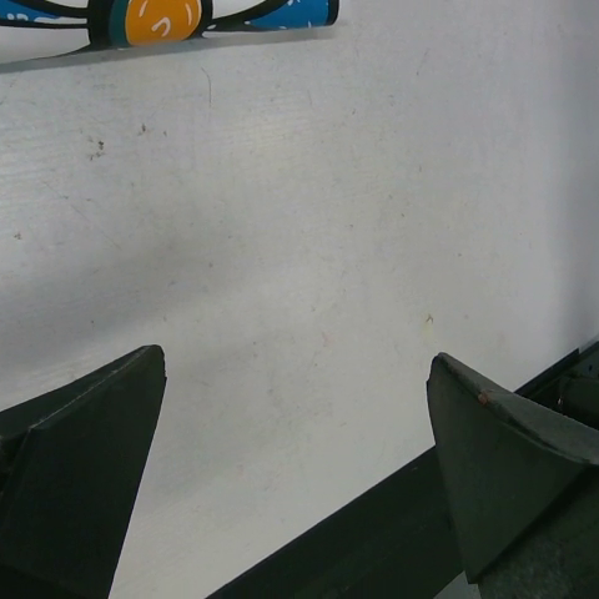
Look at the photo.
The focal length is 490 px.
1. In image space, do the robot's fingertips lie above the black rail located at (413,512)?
yes
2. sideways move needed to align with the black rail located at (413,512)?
0.088 m right
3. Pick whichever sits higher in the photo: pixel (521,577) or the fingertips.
the fingertips
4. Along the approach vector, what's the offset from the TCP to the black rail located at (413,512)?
0.041 m
